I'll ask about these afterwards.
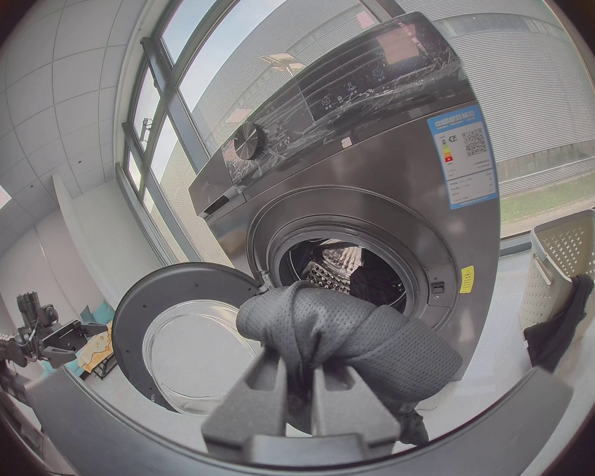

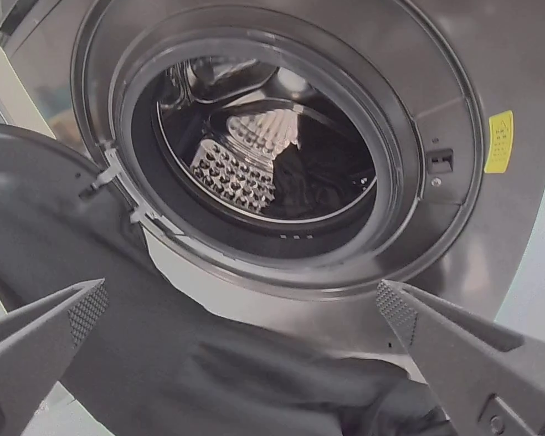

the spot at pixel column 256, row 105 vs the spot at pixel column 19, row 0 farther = The spot at pixel column 256, row 105
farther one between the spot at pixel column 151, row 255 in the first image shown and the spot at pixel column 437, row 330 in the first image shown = The spot at pixel column 151, row 255 in the first image shown
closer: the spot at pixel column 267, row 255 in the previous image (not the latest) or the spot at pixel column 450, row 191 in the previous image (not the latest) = The spot at pixel column 450, row 191 in the previous image (not the latest)
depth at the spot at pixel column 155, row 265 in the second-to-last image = 277 cm
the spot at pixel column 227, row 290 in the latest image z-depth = 52 cm
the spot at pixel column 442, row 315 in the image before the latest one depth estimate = 24 cm
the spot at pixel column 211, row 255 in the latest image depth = 46 cm
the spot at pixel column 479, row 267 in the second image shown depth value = 30 cm
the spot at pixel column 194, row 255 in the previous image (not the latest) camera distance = 224 cm
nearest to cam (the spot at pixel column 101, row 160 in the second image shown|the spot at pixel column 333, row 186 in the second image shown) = The spot at pixel column 101, row 160 in the second image shown
